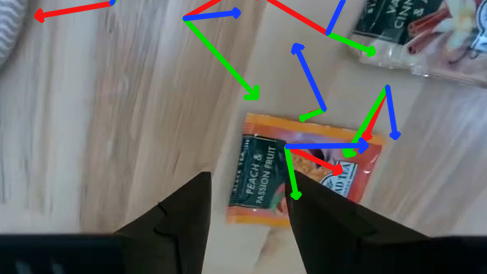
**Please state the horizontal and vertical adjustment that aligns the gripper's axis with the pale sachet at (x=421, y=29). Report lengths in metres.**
Right 0.08 metres, then up 0.06 metres

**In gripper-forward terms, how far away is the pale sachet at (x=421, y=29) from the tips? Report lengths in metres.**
~0.04 metres

